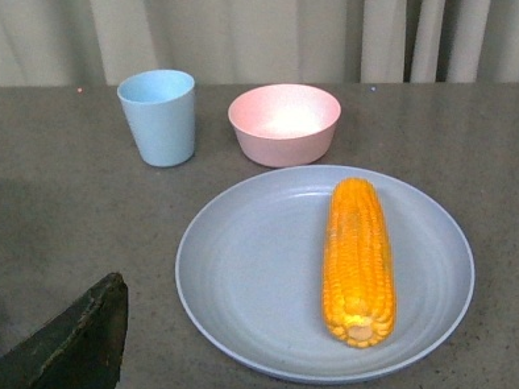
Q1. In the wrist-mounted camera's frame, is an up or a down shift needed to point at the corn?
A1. Down.

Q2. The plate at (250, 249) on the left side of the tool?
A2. Yes.

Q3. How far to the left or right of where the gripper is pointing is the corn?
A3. Right by 0.030 m.

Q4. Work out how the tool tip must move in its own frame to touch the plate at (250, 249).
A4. Left by 0.049 m, down by 0.207 m, forward by 0.265 m.

